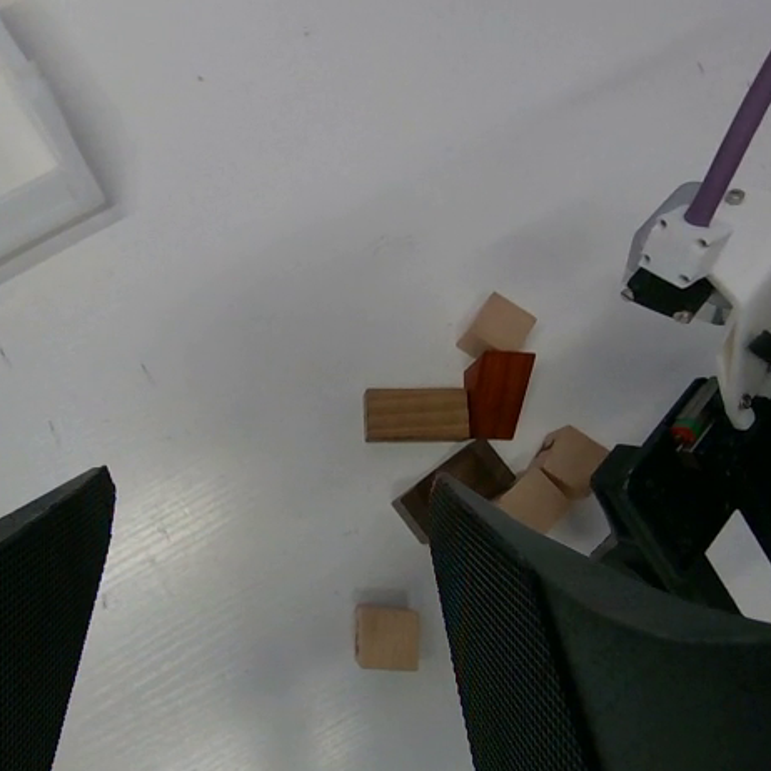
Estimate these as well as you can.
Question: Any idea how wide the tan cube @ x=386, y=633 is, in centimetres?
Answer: 3.3

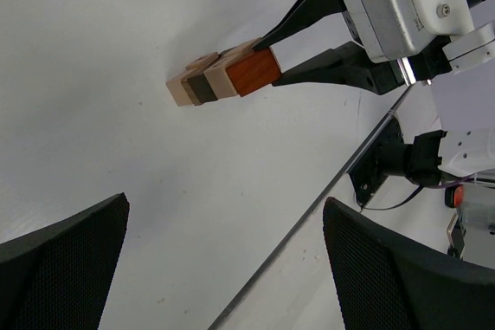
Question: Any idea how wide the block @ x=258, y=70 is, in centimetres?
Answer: 3.0

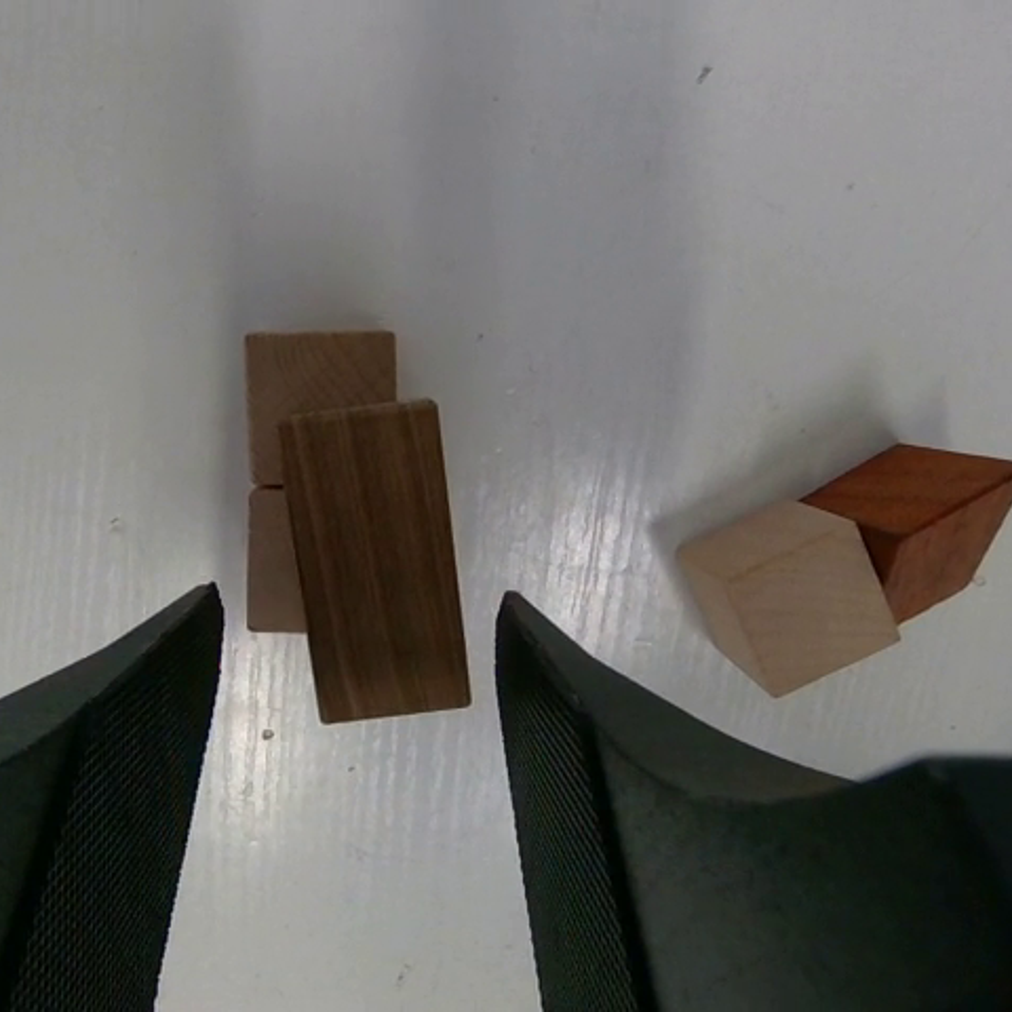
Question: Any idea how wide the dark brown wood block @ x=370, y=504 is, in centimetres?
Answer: 2.8

